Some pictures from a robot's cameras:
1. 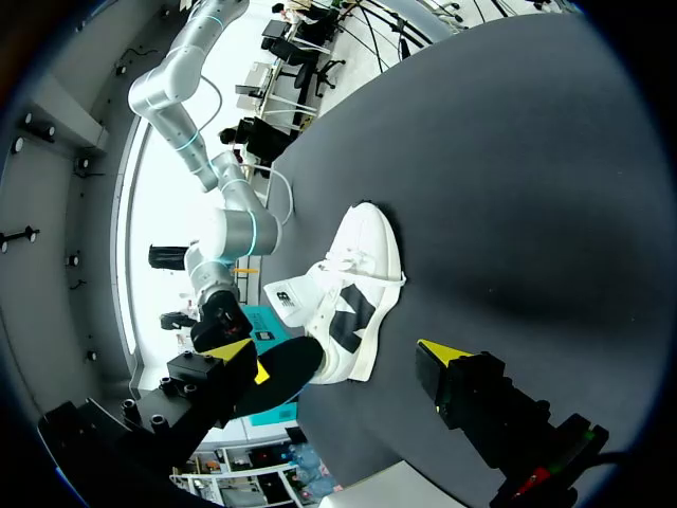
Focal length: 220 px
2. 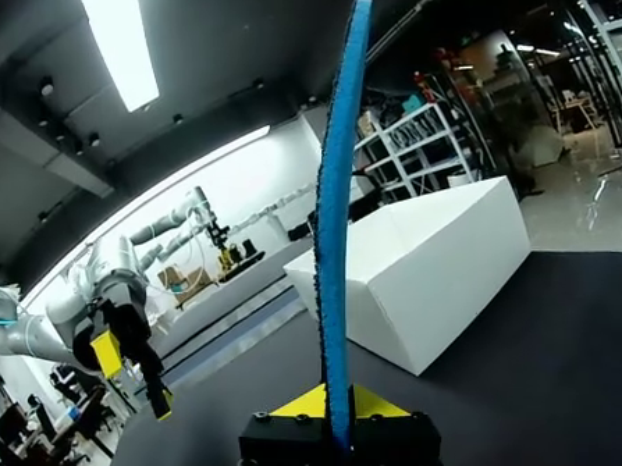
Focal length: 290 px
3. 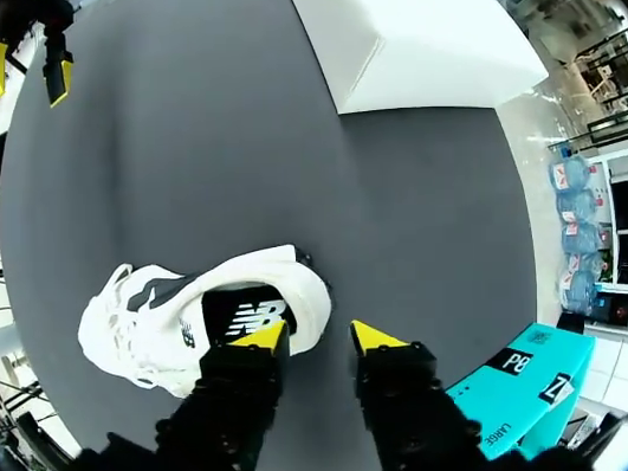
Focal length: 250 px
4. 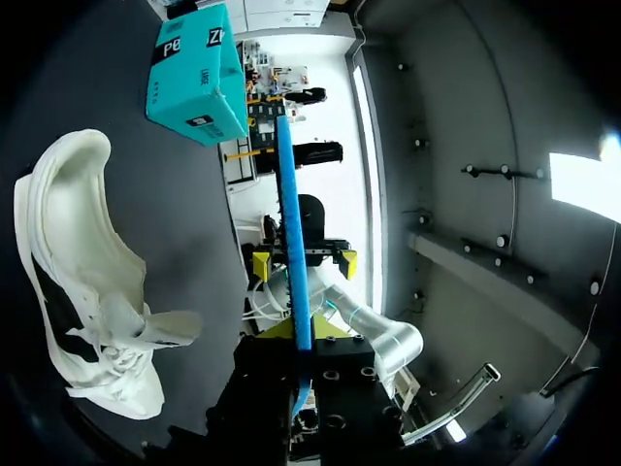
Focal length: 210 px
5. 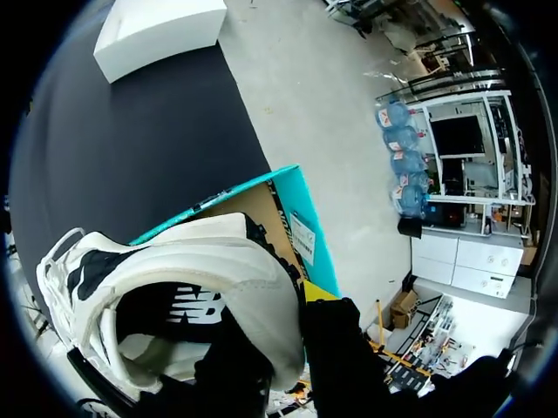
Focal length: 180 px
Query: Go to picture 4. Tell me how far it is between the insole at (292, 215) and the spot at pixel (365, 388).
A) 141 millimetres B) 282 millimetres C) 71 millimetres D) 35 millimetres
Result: C
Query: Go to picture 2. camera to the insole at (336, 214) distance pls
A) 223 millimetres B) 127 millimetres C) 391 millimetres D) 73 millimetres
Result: D
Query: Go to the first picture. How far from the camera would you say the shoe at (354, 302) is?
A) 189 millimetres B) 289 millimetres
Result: B
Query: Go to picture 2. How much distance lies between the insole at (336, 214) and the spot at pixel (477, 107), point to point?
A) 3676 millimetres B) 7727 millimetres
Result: A
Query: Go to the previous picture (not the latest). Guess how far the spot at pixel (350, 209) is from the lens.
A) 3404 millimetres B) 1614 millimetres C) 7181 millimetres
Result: A
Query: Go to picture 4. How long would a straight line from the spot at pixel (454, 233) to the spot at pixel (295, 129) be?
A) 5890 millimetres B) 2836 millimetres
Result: B
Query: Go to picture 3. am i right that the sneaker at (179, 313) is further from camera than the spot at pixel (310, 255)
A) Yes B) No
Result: B
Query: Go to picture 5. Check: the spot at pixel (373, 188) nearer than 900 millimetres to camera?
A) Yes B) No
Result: B
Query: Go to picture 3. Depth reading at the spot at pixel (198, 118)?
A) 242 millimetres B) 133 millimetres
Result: A
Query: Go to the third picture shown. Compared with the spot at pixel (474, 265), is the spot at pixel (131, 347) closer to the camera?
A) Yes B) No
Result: A
